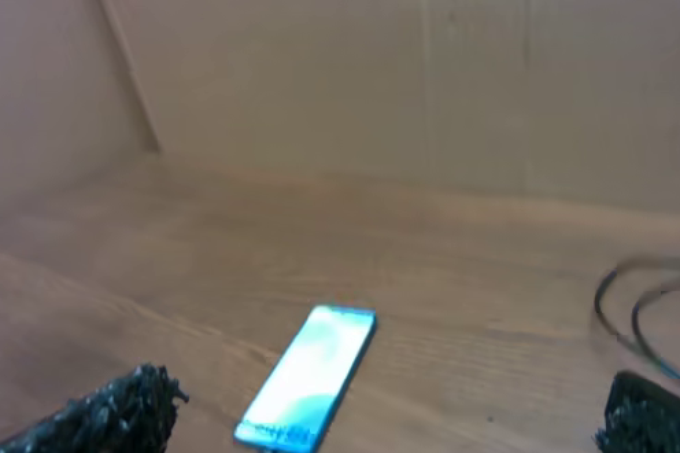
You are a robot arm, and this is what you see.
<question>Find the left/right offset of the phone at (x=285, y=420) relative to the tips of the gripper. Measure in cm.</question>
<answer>9.0 cm left</answer>
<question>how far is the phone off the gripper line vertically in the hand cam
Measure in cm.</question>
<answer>22.5 cm down</answer>
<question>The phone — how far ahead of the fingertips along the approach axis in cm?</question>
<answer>19.5 cm</answer>
